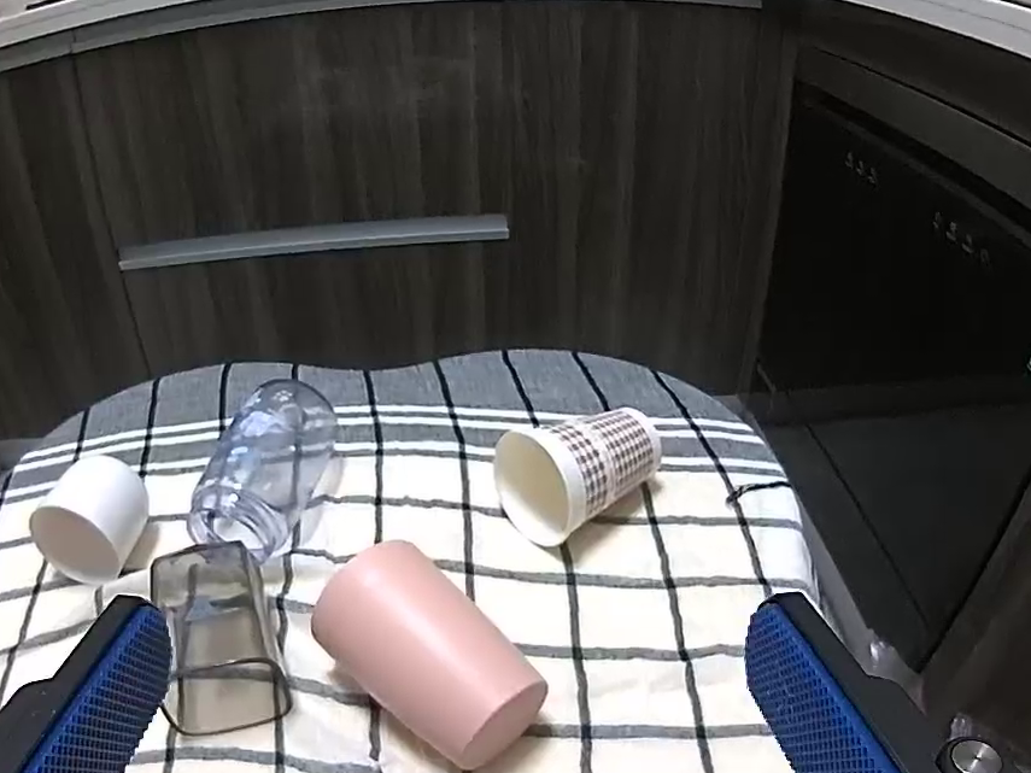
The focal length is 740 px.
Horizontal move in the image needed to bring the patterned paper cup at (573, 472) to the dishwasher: right.
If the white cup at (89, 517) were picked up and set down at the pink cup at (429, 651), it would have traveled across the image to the right.
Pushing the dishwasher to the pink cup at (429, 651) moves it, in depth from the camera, closer
